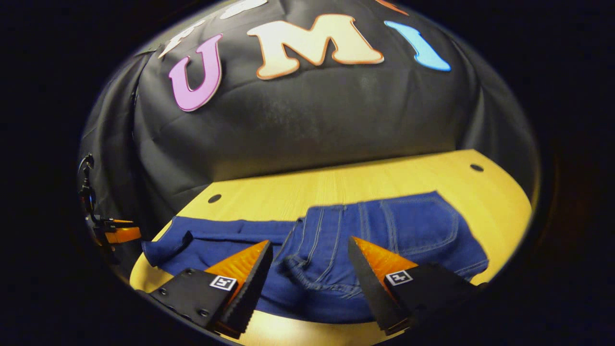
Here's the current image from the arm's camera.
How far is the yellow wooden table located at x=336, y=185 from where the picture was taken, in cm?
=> 40.0cm
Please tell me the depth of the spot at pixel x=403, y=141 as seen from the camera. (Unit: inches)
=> 15.5in
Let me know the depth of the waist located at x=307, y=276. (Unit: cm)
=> 16.0cm
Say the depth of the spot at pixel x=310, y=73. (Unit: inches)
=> 12.4in
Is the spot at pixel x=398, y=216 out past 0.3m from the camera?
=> nope
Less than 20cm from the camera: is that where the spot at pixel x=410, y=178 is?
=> nope
